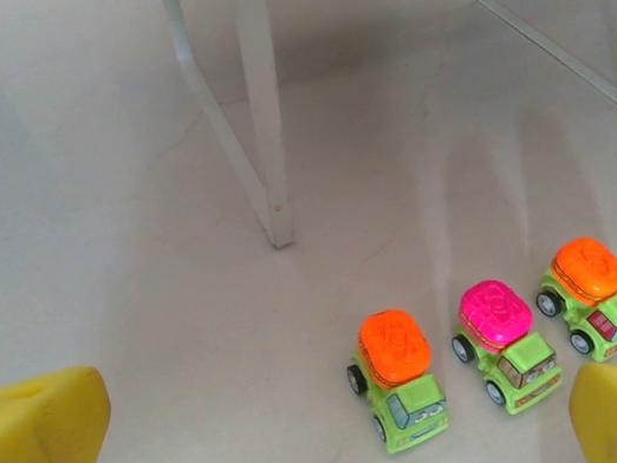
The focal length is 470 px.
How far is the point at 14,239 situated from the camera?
26.7cm

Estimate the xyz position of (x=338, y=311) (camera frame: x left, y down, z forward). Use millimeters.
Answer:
(-15, 40, 235)

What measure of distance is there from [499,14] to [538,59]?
0.240ft

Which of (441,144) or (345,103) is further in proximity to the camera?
(345,103)

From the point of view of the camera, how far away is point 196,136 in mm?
316

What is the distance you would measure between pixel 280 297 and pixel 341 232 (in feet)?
0.173

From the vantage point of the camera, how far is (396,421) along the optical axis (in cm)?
18.2

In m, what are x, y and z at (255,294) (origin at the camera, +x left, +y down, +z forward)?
(0.027, 0.032, 0.242)

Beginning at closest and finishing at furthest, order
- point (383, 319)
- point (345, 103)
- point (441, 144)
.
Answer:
point (383, 319)
point (441, 144)
point (345, 103)

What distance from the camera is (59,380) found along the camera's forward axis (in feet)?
0.284

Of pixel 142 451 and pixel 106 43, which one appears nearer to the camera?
pixel 142 451

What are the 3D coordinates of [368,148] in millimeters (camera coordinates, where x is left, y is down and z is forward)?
(-40, -56, 308)

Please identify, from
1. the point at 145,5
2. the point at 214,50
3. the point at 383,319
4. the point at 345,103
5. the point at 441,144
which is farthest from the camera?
the point at 145,5

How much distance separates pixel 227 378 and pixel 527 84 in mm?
305

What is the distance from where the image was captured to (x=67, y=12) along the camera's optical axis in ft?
1.373

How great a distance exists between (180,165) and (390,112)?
15.0 cm

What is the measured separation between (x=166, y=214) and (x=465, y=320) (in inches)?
6.91

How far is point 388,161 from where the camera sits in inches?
11.79

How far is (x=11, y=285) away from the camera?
24.9cm

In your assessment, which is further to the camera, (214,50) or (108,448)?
(214,50)

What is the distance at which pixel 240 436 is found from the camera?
0.201 meters

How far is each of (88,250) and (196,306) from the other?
2.89 inches

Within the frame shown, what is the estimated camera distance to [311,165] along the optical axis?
0.298 m
